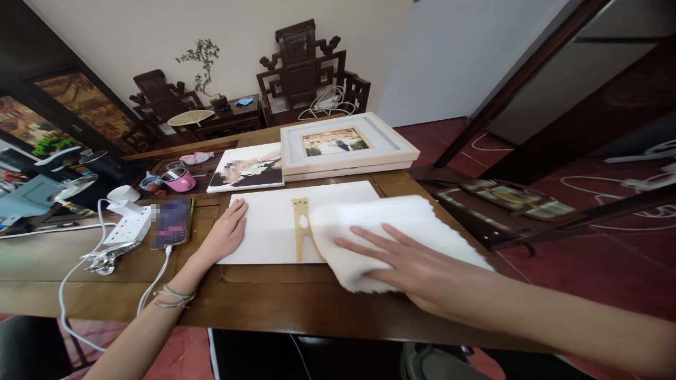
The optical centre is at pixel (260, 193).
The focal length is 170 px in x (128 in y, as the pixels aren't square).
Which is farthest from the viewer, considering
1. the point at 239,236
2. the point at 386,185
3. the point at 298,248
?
the point at 386,185

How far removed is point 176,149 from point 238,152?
1.400 feet

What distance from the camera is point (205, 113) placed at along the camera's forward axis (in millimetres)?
1130

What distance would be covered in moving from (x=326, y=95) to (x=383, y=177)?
1.245 m

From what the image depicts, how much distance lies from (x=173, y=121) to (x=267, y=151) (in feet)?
2.932

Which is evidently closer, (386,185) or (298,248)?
(298,248)

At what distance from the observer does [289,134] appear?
49.1cm

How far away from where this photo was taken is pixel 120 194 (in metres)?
0.549

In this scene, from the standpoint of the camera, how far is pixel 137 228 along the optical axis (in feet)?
1.312

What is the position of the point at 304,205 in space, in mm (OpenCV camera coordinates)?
(86, 31, 332)

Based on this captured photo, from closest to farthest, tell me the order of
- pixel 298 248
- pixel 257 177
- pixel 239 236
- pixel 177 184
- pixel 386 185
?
pixel 298 248, pixel 239 236, pixel 386 185, pixel 257 177, pixel 177 184

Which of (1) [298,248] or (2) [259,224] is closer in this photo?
(1) [298,248]

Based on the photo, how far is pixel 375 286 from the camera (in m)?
0.187

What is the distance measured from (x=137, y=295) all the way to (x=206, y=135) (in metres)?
1.195

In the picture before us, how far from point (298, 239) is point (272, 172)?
0.235 m

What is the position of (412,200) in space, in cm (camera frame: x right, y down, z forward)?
(21.9, 1.2, 24.4)

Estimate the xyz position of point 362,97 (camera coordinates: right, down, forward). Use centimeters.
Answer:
(53.6, -67.4, 89.1)

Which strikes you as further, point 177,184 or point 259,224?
point 177,184

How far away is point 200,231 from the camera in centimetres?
37.9

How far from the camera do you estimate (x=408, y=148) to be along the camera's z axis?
0.330m

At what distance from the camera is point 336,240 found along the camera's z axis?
0.250 metres

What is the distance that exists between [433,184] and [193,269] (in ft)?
3.074

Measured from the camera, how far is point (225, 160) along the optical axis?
1.740 ft
